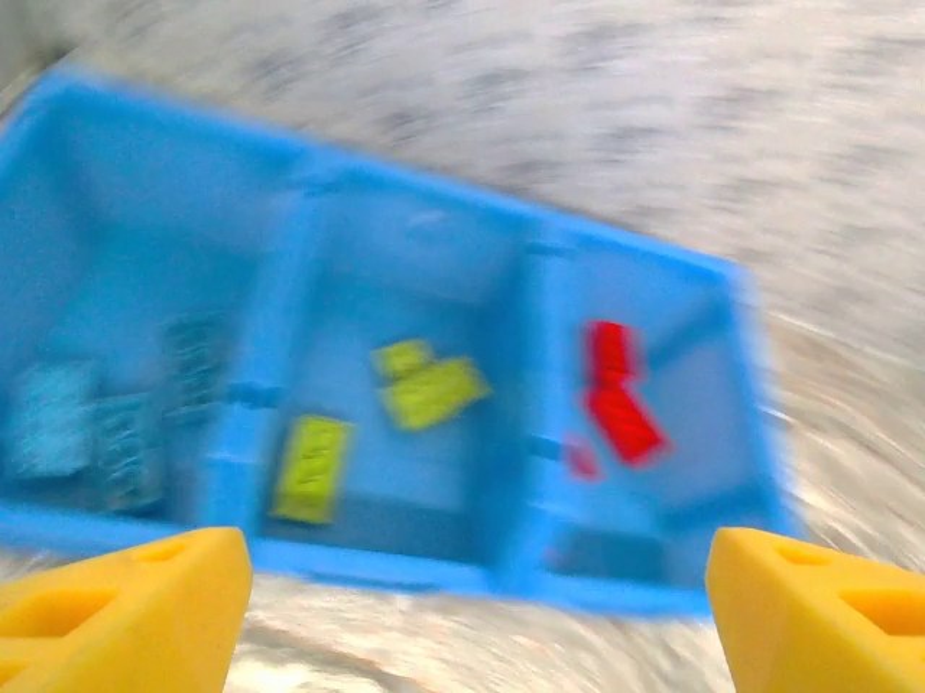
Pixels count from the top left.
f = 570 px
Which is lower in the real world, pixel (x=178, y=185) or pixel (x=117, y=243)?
Pixel (x=117, y=243) is lower.
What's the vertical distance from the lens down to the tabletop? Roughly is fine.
It's 37 centimeters up.
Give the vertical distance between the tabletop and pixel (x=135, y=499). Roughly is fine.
It's 2 centimeters up.
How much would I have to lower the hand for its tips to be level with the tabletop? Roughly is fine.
I'd estimate 28 centimeters.
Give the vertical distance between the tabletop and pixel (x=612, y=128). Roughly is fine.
Its height is 11 centimeters.
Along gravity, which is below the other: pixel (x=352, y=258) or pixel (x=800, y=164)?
It's pixel (x=352, y=258).
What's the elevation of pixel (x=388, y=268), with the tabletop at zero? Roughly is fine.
Its height is 2 centimeters.
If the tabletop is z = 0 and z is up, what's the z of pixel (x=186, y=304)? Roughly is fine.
Its height is 0 centimeters.
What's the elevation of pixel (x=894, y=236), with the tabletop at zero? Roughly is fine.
Its height is 12 centimeters.
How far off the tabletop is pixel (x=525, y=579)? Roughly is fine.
It's 7 centimeters up.
